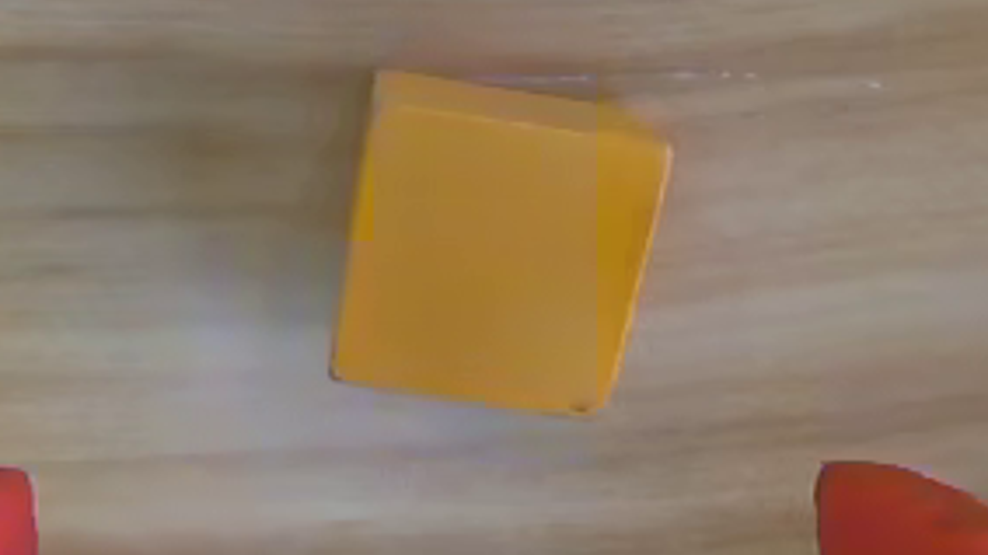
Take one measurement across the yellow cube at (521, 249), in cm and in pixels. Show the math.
Real size ≈ 3.8 cm
Edges: (355, 223), (641, 268)
Size in pixels = √((641 − 355)² + (268 − 223)²) = 290 px
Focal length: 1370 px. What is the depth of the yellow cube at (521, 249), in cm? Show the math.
Depth = focal length × real size / size in pixels = 1370 × 3.8 / 290 = 18.0 cm
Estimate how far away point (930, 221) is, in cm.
22.0
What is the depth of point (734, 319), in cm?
22.6
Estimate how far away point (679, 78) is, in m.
0.212
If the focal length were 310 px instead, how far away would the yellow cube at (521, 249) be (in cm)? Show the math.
Depth = focal length × real size / size in pixels = 310 × 3.8 / 290 = 4.1 cm
